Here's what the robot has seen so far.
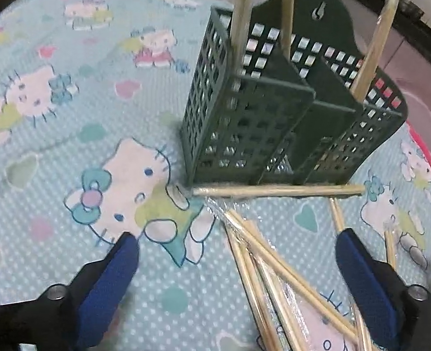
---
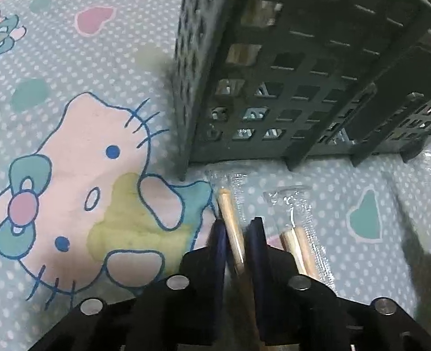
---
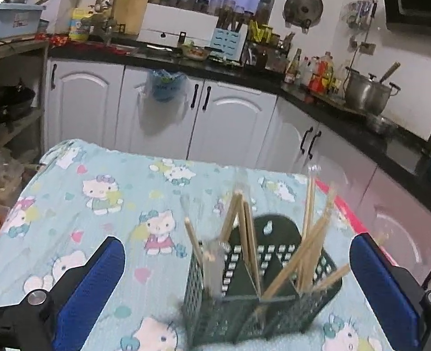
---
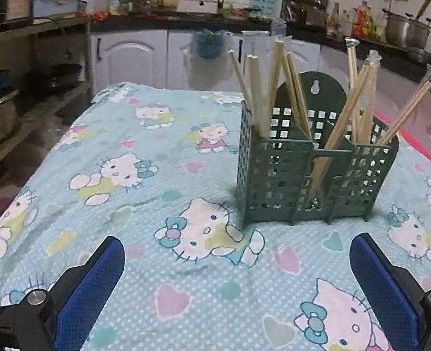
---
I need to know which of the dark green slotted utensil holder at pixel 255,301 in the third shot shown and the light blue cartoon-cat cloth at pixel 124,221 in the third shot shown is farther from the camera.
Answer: light blue cartoon-cat cloth
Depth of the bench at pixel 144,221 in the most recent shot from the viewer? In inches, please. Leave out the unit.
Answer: 11.8
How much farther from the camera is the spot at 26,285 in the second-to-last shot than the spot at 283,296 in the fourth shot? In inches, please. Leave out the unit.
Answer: 2.7
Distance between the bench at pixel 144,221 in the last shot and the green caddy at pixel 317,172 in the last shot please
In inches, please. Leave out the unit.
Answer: 7.7
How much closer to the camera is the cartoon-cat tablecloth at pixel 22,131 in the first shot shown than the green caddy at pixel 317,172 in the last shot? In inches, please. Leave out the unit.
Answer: 3.2
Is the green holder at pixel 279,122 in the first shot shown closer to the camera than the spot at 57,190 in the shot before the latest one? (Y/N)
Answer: Y
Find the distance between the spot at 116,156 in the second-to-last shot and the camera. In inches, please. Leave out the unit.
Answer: 26.1
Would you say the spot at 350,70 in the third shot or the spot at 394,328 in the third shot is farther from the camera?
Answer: spot at 350,70 in the third shot
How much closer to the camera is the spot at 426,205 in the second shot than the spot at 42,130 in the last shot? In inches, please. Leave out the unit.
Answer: 32.0
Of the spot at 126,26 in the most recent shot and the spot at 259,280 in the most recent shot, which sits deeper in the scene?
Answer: spot at 126,26 in the most recent shot
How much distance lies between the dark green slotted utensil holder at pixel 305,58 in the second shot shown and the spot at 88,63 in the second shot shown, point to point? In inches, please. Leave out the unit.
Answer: 4.9
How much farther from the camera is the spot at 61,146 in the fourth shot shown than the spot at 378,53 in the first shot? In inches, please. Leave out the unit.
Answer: 8.4
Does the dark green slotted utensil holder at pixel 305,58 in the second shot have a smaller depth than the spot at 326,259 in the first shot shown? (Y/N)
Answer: Y
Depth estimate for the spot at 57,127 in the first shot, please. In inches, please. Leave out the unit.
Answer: 8.4
